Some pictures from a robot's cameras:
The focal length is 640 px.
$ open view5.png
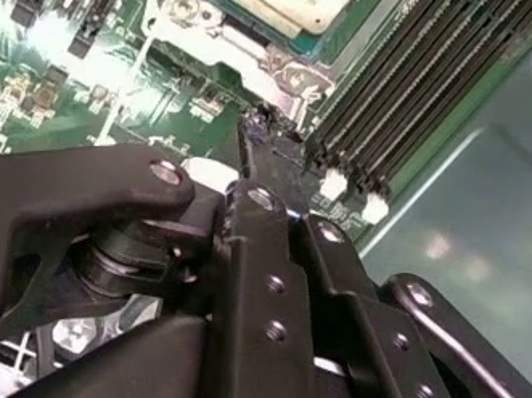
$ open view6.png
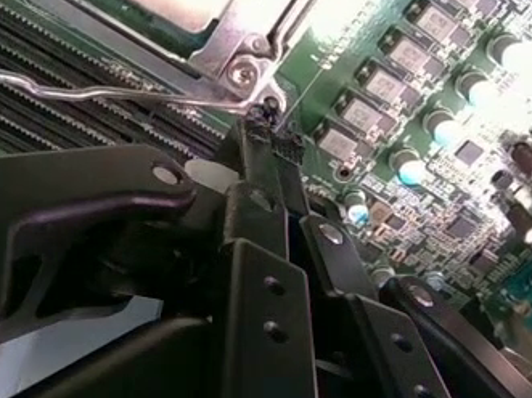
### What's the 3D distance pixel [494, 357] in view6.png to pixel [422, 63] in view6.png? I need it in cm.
8.9 cm

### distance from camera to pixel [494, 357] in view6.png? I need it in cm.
11.1 cm

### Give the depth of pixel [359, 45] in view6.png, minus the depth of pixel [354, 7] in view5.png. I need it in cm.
-4.7 cm

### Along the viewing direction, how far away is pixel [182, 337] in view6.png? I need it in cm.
8.5 cm

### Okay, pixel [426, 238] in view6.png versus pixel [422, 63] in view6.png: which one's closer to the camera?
Pixel [422, 63] in view6.png

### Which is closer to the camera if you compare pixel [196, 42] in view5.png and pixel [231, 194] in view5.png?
Pixel [231, 194] in view5.png

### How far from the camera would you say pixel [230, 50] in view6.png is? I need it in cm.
16.7 cm

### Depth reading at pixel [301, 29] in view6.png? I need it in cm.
16.8 cm

